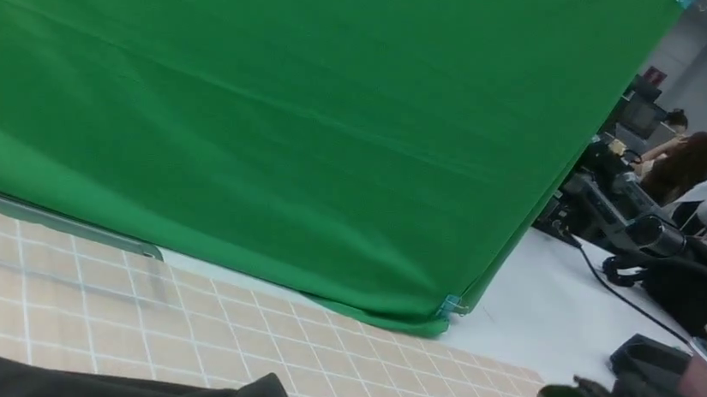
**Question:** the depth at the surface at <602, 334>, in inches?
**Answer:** 54.9 in

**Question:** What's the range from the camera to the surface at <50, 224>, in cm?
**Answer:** 65.3 cm

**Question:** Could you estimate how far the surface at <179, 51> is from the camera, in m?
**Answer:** 0.634 m

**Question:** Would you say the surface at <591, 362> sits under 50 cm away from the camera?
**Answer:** no

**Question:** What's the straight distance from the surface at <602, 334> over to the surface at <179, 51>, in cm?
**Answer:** 102.6 cm

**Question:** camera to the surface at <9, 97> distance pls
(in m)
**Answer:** 0.608 m

